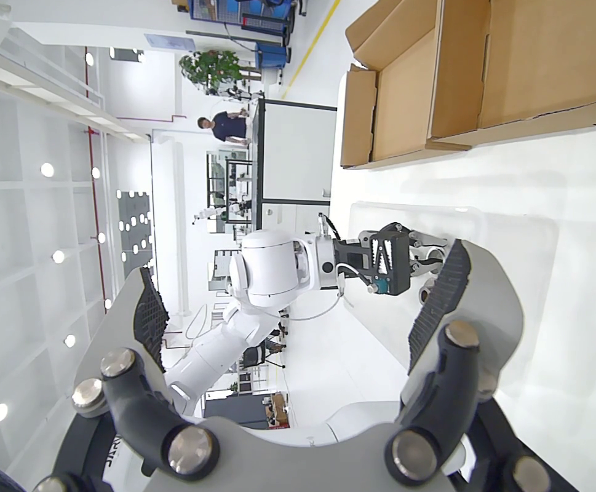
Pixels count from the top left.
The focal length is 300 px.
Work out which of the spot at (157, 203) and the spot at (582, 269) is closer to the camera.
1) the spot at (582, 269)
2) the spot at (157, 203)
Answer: 1
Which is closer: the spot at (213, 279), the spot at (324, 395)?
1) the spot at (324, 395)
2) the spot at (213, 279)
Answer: 1
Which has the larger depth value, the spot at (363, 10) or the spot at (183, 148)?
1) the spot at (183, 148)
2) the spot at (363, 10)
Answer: 1
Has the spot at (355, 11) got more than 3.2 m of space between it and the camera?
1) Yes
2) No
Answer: 2
